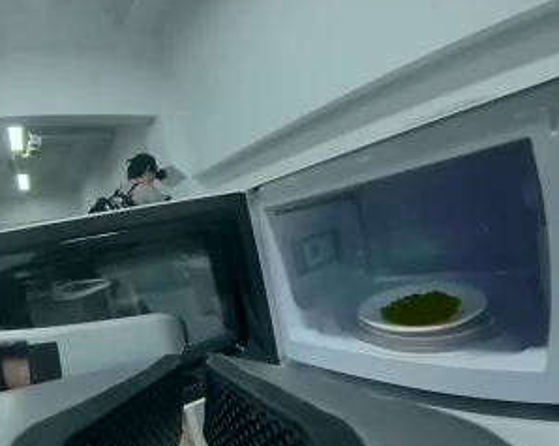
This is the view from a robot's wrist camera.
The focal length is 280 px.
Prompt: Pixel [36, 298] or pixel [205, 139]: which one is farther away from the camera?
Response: pixel [205, 139]

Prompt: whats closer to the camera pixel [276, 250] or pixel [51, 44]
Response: pixel [276, 250]

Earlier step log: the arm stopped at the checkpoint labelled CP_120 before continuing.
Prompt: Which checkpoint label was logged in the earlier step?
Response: CP_120

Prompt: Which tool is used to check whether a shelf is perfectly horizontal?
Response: A spirit level

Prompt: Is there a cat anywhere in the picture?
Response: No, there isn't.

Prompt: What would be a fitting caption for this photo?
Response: An open microwave holds a plate of green food, seen from a robot gripper's camera.

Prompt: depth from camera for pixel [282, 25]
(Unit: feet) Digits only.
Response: 5.1

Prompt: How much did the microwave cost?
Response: The photo doesn't show the microwave's price, so I can't tell.

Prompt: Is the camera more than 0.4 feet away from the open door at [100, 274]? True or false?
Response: true

